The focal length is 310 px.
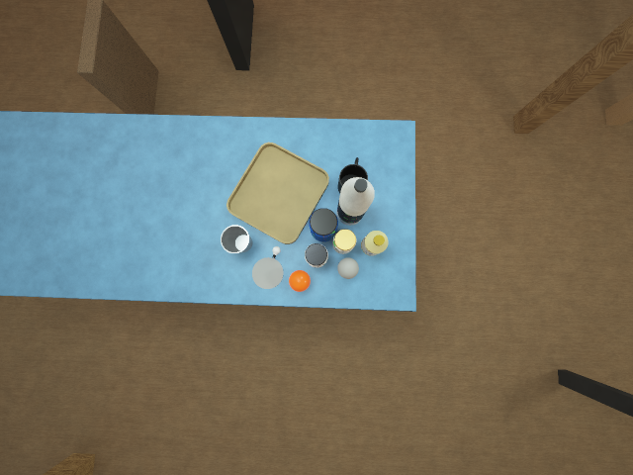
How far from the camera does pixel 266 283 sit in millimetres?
1019

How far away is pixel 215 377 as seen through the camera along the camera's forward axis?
1837 mm

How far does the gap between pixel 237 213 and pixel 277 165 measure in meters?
0.209

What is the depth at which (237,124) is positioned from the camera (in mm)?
1098

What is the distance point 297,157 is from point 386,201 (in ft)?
1.088

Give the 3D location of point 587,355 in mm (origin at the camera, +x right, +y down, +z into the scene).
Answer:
(1560, 679, 1810)

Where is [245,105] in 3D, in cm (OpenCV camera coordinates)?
(-46.2, -86.2, 205.6)

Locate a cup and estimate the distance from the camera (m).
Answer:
(235, 239), 1.040 m

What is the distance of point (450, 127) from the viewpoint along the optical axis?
2007mm

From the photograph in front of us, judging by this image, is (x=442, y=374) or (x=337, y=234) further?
(x=442, y=374)

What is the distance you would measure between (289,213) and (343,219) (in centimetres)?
19.1

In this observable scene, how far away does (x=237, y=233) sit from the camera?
1012 millimetres

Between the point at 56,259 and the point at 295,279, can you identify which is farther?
the point at 56,259

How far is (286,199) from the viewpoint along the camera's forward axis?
1056mm

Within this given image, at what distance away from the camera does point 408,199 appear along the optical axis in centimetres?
105.0

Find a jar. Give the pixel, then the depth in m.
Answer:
[323, 225], 0.901 m

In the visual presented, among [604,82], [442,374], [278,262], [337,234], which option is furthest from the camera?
[604,82]

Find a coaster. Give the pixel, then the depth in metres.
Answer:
(267,273), 1.024 metres

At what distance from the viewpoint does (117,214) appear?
41.90 inches

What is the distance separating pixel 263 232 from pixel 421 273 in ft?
3.959
